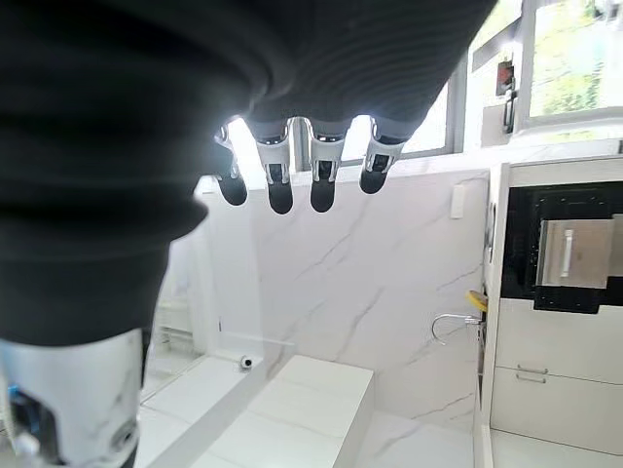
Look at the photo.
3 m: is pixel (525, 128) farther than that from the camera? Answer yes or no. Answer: no
